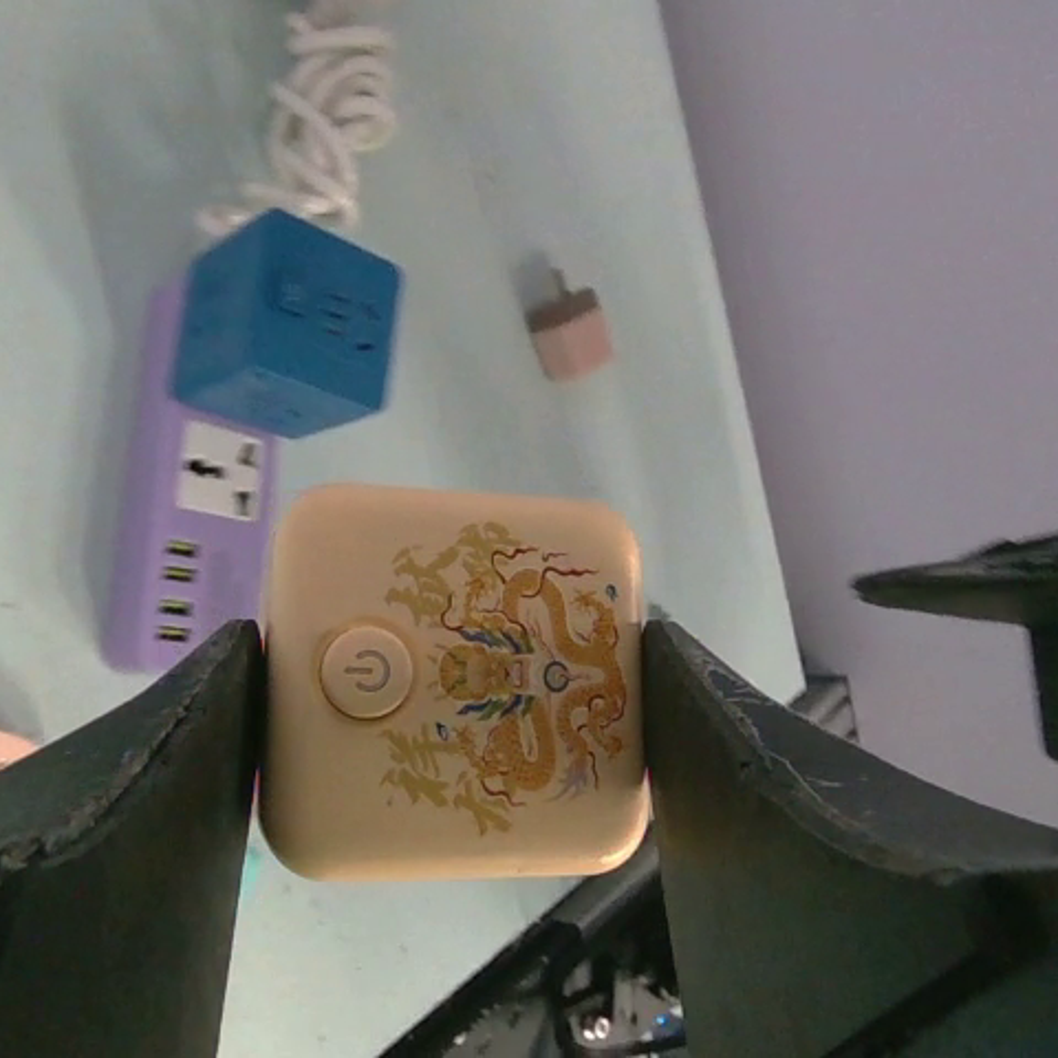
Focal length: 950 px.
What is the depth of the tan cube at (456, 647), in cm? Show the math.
Actual size: about 5.4 cm
Edges: (456, 492), (456, 878)
Size in pixels = 878 - 492 = 386 px
Distance from the camera = focal length * actual size / size in pixels = 950 * 5.4 / 386 = 13.3 cm
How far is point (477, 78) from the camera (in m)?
0.538
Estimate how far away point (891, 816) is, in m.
0.074
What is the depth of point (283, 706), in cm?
12.8
